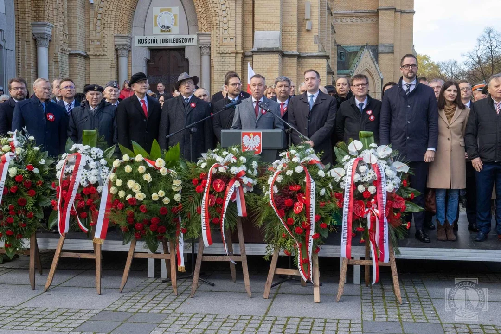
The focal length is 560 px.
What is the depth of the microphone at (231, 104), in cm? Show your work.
Edges: (222, 108), (241, 101)
True size parallel to the image plane: about 23.9 cm
Apparent size = sqrt((241 - 222)^2 + (108 - 101)^2) = 20 px
Depth = focal length * true size / apparent size = 560 * 23.9 / 20 = 669.2 cm
